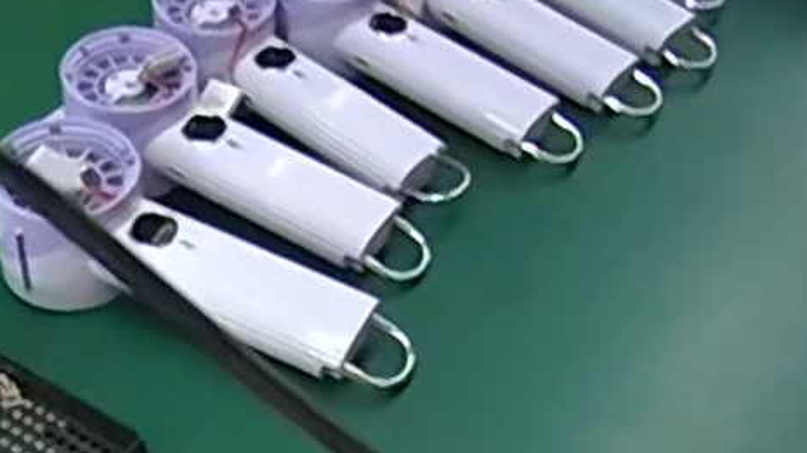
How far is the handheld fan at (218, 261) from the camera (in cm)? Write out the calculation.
Opposite edges: (0, 242), (414, 348)
Actual size ≈ 18.6 cm
Size in pixels = √((414 − 0)² + (348 − 242)²) = 427 px
Focal length ≈ 1090 px
Distance = focal length × actual size ÷ size in pixels = 1090 × 18.6 ÷ 427 = 47.5 cm
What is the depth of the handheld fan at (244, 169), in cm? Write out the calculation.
Opposite edges: (75, 42), (413, 280)
Actual size ≈ 19.8 cm
Size in pixels = √((413 − 75)² + (280 − 42)²) = 413 px
Distance = focal length × actual size ÷ size in pixels = 1090 × 19.8 ÷ 413 = 52.3 cm
